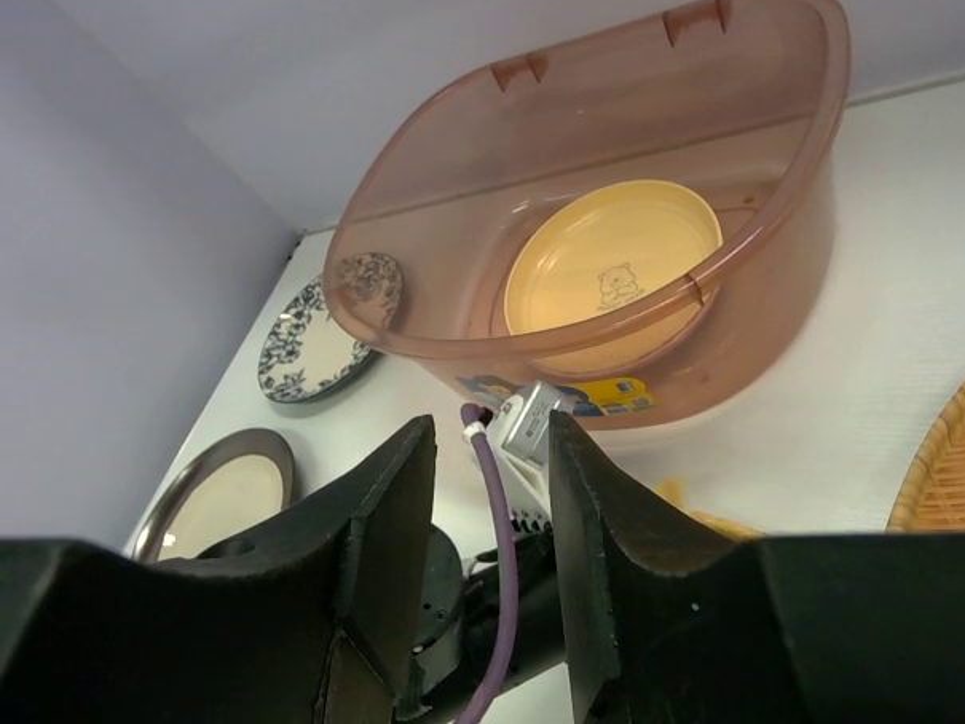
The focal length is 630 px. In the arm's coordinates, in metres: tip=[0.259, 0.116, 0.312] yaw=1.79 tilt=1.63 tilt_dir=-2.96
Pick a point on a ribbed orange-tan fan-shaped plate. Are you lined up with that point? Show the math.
Ribbed orange-tan fan-shaped plate: at (962, 483)
Going straight down, the gripper lands at: (771, 710)
Offset right in the picture ~ 0.129 m
Offset up in the picture ~ 0.082 m
Picture right, in the arm's axes = (cos(yaw), sin(yaw)) = (cos(1.79), sin(1.79)) = (-0.217, 0.976)
Picture up, in the arm's axes = (-sin(yaw), cos(yaw)) = (-0.976, -0.217)
Move = offset right * picture right + offset up * picture up = 0.129 * (-0.217, 0.976) + 0.082 * (-0.976, -0.217) = (-0.108, 0.108) m
Target = tip + move = (0.259, 0.116) + (-0.108, 0.108) = (0.151, 0.224) m
Distance to move = sqrt((-0.108)**2 + 0.108**2) = 0.153 m
Lined up (within 0.02 m)? 0.153 >= 0.02, so no
